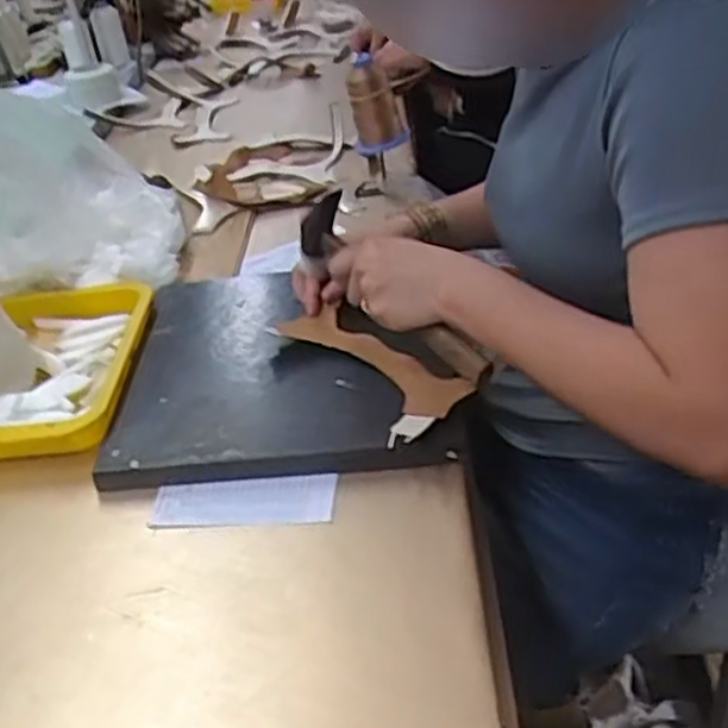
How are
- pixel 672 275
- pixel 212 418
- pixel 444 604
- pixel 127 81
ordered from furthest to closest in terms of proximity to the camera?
pixel 127 81 → pixel 212 418 → pixel 444 604 → pixel 672 275

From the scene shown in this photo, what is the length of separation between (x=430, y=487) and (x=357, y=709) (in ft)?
0.60

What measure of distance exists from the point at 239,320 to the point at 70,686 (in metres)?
0.39

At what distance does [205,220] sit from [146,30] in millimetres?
863

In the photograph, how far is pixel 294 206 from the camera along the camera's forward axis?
1079mm

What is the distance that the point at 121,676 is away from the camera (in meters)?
0.53

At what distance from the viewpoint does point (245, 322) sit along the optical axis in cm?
81.7

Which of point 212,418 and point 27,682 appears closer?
point 27,682

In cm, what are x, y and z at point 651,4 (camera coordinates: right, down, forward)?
(17.2, -21.6, 50.7)

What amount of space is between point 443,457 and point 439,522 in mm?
59

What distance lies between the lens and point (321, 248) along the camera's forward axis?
0.71 m

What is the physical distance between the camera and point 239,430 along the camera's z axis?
69.0cm

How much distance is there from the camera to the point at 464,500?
0.64m

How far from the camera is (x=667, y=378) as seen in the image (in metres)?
0.52

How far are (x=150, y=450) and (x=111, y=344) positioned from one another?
185 mm

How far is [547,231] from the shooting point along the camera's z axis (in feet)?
2.04

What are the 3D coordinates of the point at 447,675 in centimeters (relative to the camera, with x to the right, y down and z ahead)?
(5.1, 19.0, 52.2)

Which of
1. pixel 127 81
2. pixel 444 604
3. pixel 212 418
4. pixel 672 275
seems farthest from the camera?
pixel 127 81

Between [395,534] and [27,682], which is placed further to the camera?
[395,534]

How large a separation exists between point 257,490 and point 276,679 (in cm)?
16.9

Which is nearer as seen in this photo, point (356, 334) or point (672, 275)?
point (672, 275)

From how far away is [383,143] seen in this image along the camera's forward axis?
1034mm

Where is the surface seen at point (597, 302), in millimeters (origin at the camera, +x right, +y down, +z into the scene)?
(175, -46, 637)
